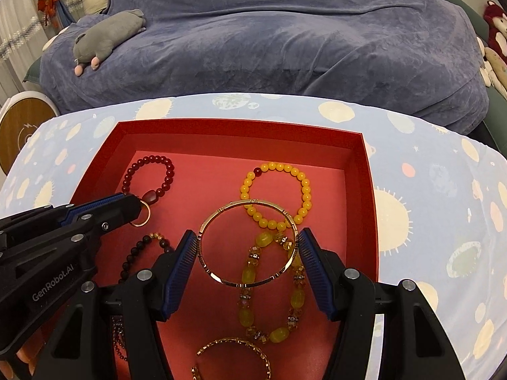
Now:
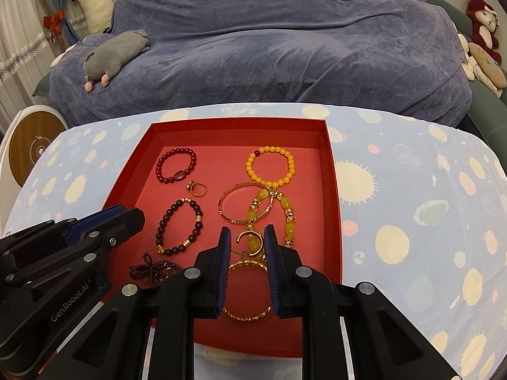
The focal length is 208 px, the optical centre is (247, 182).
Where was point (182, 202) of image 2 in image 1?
[150, 238]
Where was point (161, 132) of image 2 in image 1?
[131, 134]
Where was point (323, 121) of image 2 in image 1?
[359, 135]
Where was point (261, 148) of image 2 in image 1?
[263, 164]
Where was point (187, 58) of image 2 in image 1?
[183, 39]
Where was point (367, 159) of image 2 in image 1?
[402, 186]
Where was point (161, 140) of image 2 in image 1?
[132, 143]
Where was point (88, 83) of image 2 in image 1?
[78, 66]
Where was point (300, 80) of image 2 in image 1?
[310, 67]
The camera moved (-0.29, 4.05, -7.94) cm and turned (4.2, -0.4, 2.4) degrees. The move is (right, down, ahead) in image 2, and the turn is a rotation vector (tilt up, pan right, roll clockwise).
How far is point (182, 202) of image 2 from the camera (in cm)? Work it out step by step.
Match in image 1: (150, 238)
Lens distortion: too large to triangulate
Estimated depth ≈ 23.7 cm
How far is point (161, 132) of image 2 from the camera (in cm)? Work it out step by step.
Match in image 1: (131, 134)
Lens distortion: too large to triangulate
Estimated depth ≈ 28.1 cm
